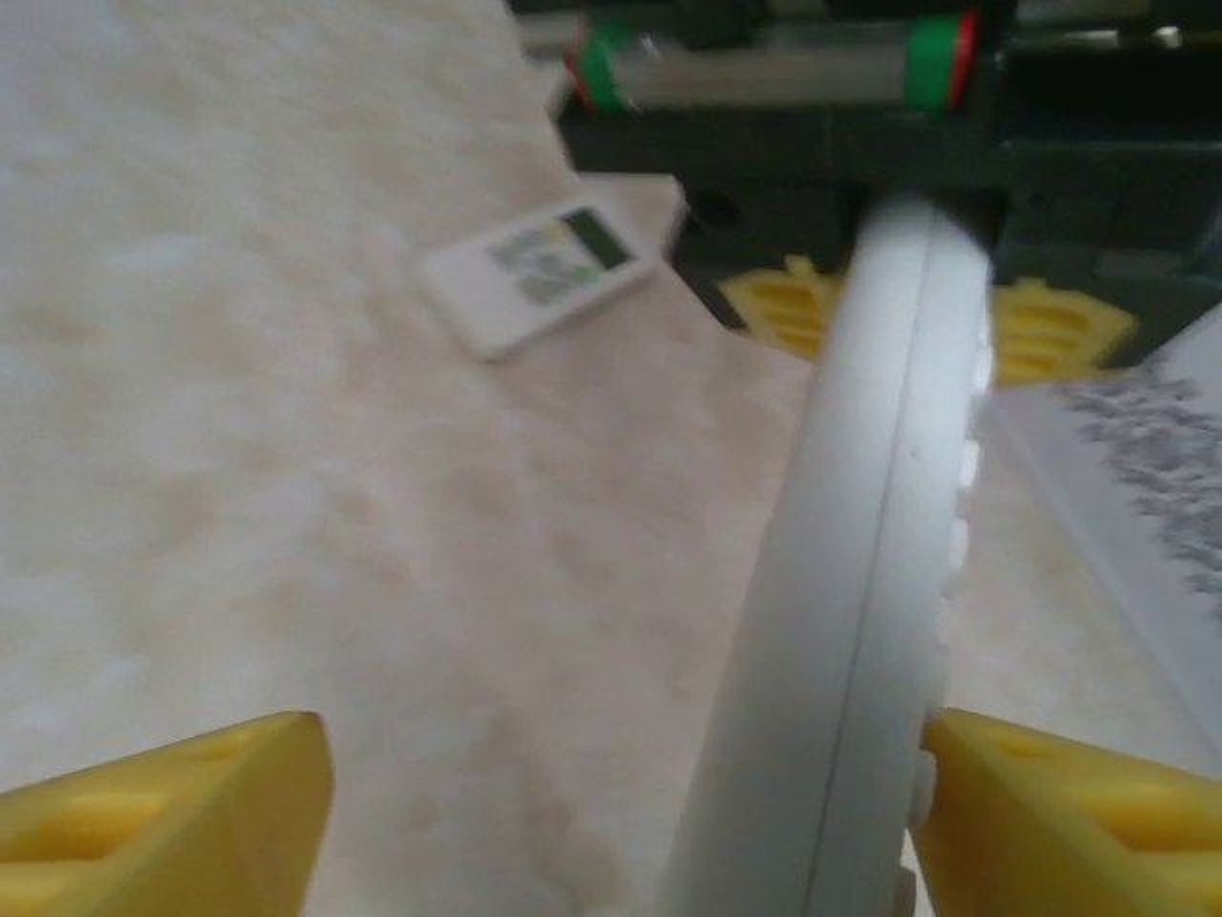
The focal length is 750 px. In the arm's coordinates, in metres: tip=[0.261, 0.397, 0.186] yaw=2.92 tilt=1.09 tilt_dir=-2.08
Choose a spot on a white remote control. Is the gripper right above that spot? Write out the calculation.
White remote control: pixel (510, 281)
Spot straight below the gripper: (616, 750)
Offset right in the image ≈ 0.030 m, ignoring height (the point only appears left of the landing spot because of the viewpoint)
Offset up in the image ≈ 0.237 m
Image right, in the arm's axes = (cos(yaw), sin(yaw)) = (cos(2.92), sin(2.92)) = (-0.976, 0.220)
Image up, in the arm's axes = (-sin(yaw), cos(yaw)) = (-0.220, -0.976)
Move = offset right × image right + offset up × image up = 0.030 × (-0.976, 0.220) + 0.237 × (-0.220, -0.976) = (-0.081, -0.225) m
Goal = tip + move = (0.261, 0.397) + (-0.081, -0.225) = (0.180, 0.172) m
Distance to move = √((-0.081)² + (-0.225)²) = 0.239 m
Lined up (within 0.02 m)? 0.239 ≥ 0.02, so no
